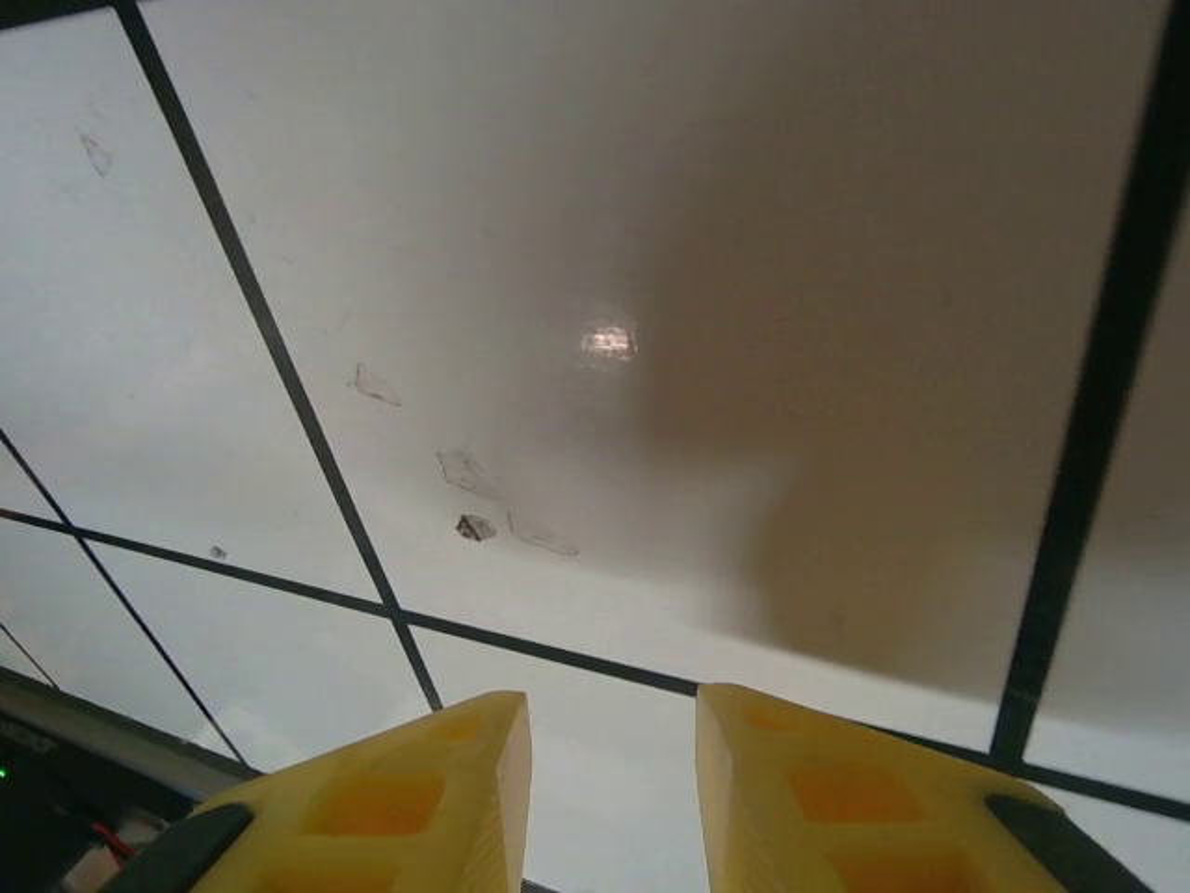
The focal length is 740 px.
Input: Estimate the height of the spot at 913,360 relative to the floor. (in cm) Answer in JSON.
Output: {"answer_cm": 0.0}
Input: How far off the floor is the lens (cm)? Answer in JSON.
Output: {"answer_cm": 6.6}
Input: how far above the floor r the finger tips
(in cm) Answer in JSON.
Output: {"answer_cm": 1.8}
